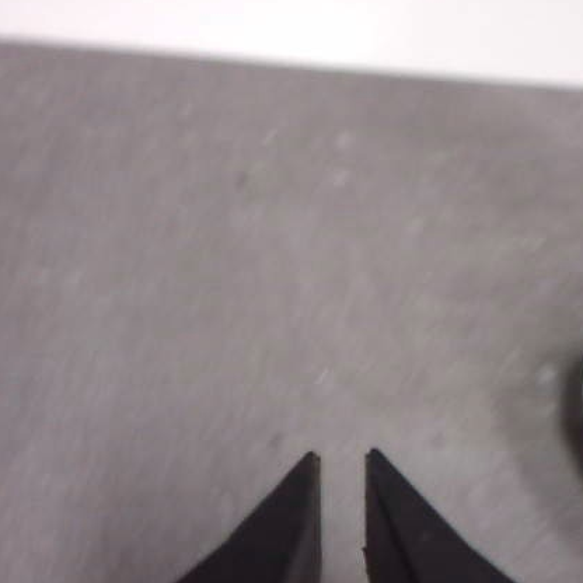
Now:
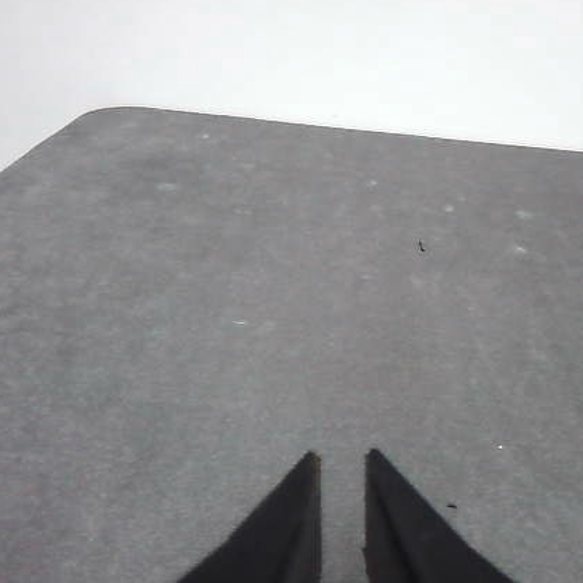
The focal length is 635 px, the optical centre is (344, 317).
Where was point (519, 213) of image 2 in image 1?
[338, 140]
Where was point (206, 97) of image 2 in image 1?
out of view
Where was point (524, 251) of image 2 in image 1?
[344, 179]
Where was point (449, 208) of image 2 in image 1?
[268, 136]
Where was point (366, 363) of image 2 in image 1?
[187, 309]
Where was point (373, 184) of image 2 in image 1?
[187, 113]
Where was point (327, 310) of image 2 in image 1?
[142, 255]
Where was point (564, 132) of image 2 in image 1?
[379, 53]
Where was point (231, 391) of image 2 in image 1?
[37, 354]
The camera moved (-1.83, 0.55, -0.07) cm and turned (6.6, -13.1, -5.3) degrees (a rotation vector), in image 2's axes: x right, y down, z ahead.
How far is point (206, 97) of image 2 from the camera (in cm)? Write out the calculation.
Match in image 1: out of view, so can't triangulate
Depth by eye: about 68.7 cm
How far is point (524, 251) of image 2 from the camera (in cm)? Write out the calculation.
Match in image 1: (344, 179)
Lens distortion: small
With the camera's turn undone = (344, 179) rotated by (-6.6, 13.1, 5.3) degrees = (500, 259)
Shift in x = 500 - 524 = -24 px
Pixels from centre = 500 - 344 = 156 px
Depth = (focal length * move right - pixels from centre * move ahead) / shift = (635 * (-1.83) - 156 * (-0.07)) / (-24) = (-1162.05 - (-10.92)) / (-24) = -1151.13 / (-24) = 48.0 cm
